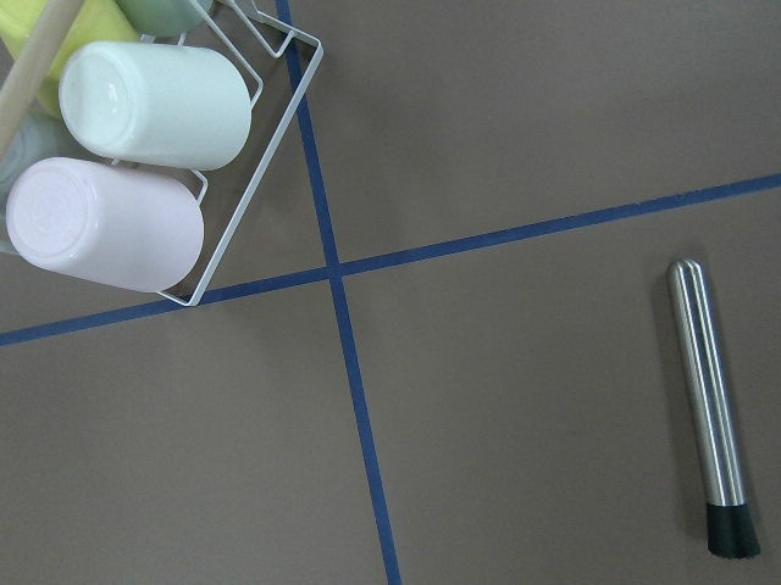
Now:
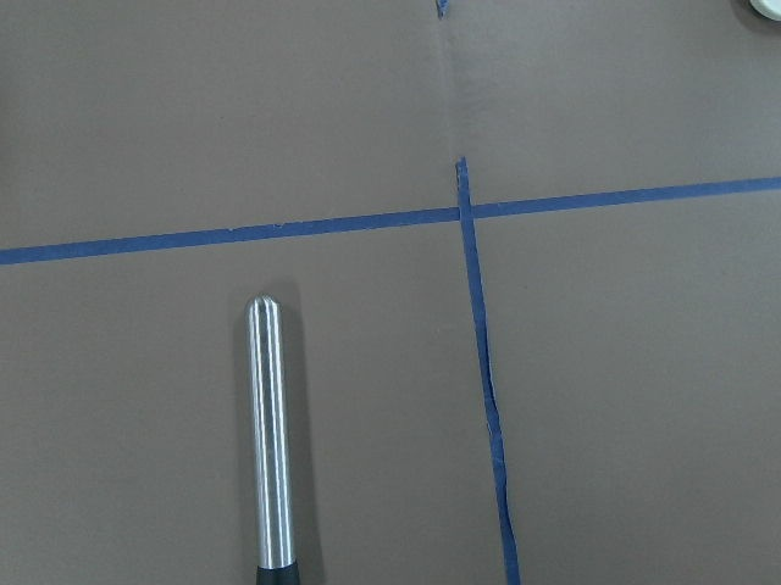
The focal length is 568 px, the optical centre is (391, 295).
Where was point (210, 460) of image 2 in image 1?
[645, 411]
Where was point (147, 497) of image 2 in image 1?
[594, 447]
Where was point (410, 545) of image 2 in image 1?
out of view
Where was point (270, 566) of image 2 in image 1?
[723, 503]
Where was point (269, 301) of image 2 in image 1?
[692, 263]
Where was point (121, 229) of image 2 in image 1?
[543, 214]
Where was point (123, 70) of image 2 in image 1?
[527, 75]
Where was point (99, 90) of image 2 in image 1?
[509, 96]
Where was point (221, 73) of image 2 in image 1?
[611, 65]
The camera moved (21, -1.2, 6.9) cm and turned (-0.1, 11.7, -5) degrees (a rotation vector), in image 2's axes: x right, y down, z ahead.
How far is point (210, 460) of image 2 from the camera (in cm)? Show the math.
In image 1: (645, 411)
Lens distortion: small
With the camera's turn undone = (645, 411) rotated by (0.1, -11.7, 5) degrees = (506, 418)
Shift in x = 506 - 210 = 296 px
Pixels from centre = 506 - 391 = 115 px
Depth = (focal length * move right - pixels from centre * move ahead) / shift = (568 * 21 - 115 * 6.9) / 296 = (11928 - 793.5) / 296 = 11134.5 / 296 = 37.6 cm
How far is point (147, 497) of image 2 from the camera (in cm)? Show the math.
In image 1: (594, 447)
Lens distortion: small
With the camera's turn undone = (594, 447) rotated by (0.1, -11.7, 5) degrees = (458, 450)
Shift in x = 458 - 147 = 311 px
Pixels from centre = 458 - 391 = 67 px
Depth = (focal length * move right - pixels from centre * move ahead) / shift = (568 * 21 - 67 * 6.9) / 311 = (11928 - 462.3) / 311 = 11465.7 / 311 = 36.9 cm
